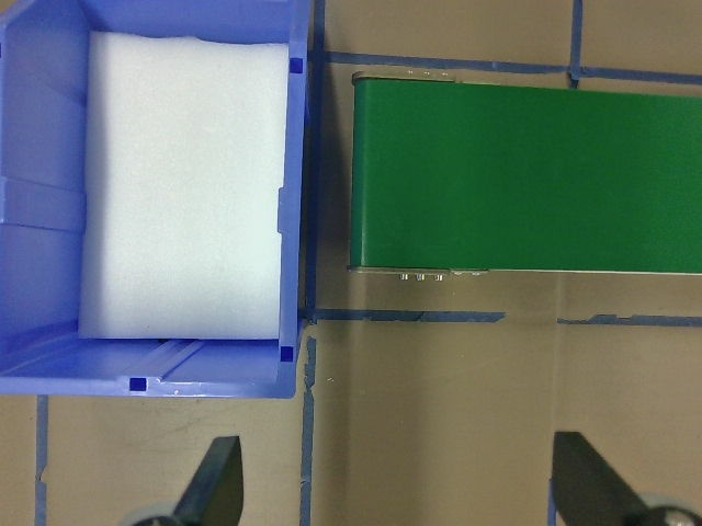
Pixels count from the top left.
The depth at pixel (437,384) is 481 millimeters.
Looking at pixel (6,144) and pixel (470,410), the camera sits closer to pixel (6,144).
The picture puts pixel (629,86) at a depth of 484 millimeters.
The distance from the camera to pixel (638,107) is 417 millimeters.
In this image, the depth of pixel (250,299) is roughly 437 millimeters.
